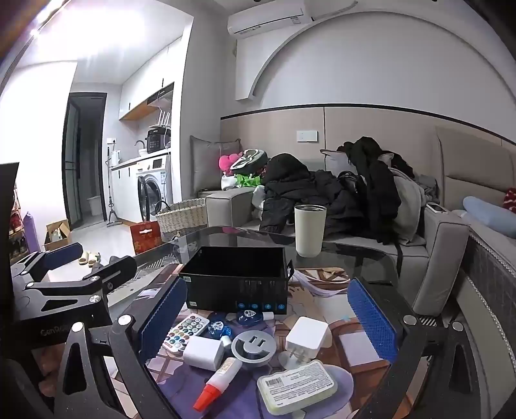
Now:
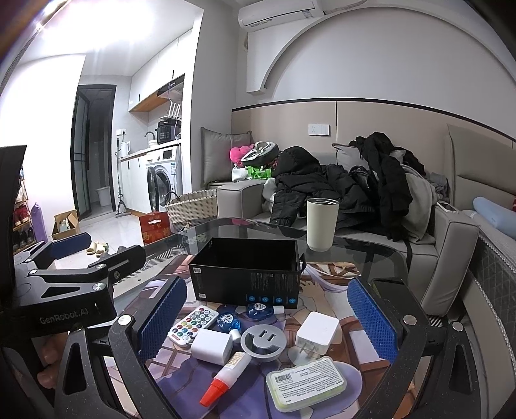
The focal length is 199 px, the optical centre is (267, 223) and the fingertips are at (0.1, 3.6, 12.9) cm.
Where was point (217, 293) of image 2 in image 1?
[207, 301]
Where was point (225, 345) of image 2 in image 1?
[216, 352]
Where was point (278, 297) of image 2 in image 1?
[267, 303]
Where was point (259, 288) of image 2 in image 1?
[247, 295]
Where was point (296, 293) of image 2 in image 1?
[285, 299]
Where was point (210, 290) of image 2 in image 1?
[201, 298]
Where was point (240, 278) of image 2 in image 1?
[229, 286]
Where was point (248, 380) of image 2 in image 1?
[240, 385]
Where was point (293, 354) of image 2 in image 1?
[284, 359]
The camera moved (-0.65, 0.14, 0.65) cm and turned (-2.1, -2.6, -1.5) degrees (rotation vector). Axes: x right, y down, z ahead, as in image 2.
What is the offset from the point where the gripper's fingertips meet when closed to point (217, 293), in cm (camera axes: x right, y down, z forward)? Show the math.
Same point in image 1: (207, 301)
Lens distortion: small
With the camera's turn undone = (207, 301) rotated by (2.1, 2.6, 1.5) degrees = (216, 290)
Parallax in y = 290 − 293 = -3 px, too small to triangulate
Estimated depth ≈ 30.0 cm
Right of the camera ≈ -8.0 cm
Down from the camera ≈ 11.3 cm
From the fingertips = (right, down, depth) − fingertips = (-8.0, 11.3, 30.0) − (0.1, 3.6, 12.9) = (-8.1, 7.7, 17.1) cm
Would the fingertips close on that exact spot? no
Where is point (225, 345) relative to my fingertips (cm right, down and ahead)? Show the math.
Same point in image 1: (216, 352)
Lens distortion: too large to triangulate
Estimated depth ≈ 19.7 cm
Right of the camera ≈ -4.9 cm
Down from the camera ≈ 14.4 cm
From the fingertips = (right, down, depth) − fingertips = (-4.9, 14.4, 19.7) − (0.1, 3.6, 12.9) = (-5.0, 10.8, 6.8) cm
Would the fingertips close on that exact spot? no
